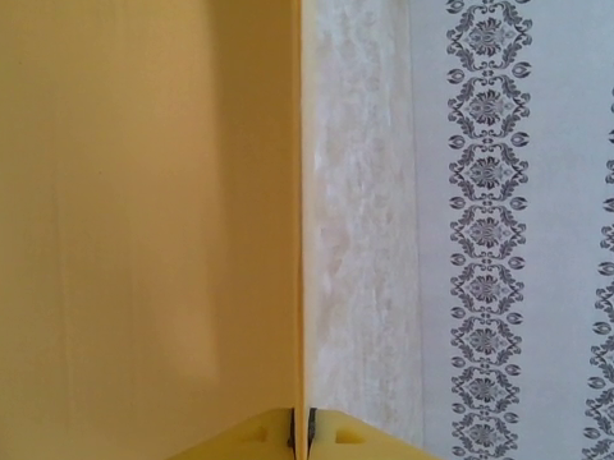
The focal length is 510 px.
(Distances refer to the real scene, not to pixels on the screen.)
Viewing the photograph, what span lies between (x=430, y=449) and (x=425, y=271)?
22.9 cm

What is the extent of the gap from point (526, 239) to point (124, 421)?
0.42 metres

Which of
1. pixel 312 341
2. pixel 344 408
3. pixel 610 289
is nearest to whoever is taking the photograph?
pixel 312 341

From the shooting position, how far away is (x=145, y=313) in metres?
0.15

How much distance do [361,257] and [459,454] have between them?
335 mm

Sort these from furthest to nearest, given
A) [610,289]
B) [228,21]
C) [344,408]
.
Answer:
[610,289]
[344,408]
[228,21]

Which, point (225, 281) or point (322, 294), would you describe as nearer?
point (225, 281)

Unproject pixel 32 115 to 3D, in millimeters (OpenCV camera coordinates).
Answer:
(-80, -33, 146)

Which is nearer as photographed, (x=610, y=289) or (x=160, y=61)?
(x=160, y=61)

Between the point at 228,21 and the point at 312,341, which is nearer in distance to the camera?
the point at 228,21

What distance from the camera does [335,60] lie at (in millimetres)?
334

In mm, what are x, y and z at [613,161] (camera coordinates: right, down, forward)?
(259, -58, 427)

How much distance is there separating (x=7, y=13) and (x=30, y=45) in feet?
0.04

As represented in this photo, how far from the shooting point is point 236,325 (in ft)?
0.46

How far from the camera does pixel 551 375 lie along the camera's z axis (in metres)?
0.50

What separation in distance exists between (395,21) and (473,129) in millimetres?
121

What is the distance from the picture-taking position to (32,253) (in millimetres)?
150

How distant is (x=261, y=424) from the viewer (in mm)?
82

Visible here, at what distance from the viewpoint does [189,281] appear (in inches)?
5.63

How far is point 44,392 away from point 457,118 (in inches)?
16.50

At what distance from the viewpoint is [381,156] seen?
418mm

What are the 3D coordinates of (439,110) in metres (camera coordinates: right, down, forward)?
(0.124, -0.112, 0.479)

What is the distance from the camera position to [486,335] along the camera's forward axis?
1.710 feet
